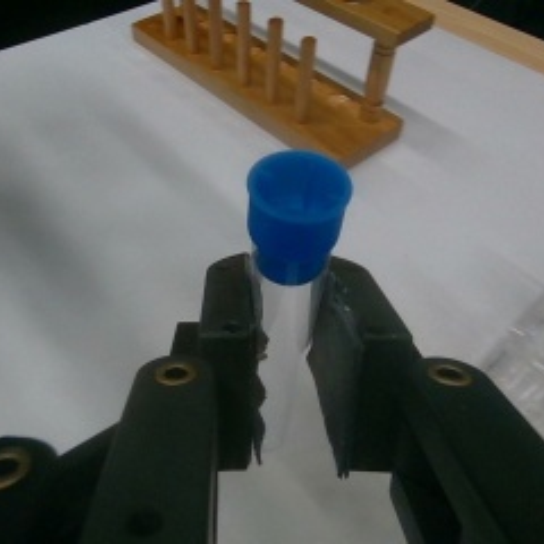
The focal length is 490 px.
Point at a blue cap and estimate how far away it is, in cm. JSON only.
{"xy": [300, 211], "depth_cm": 6.4}
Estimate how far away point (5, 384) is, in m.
0.231
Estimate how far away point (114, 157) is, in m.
0.334
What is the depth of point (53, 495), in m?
0.057
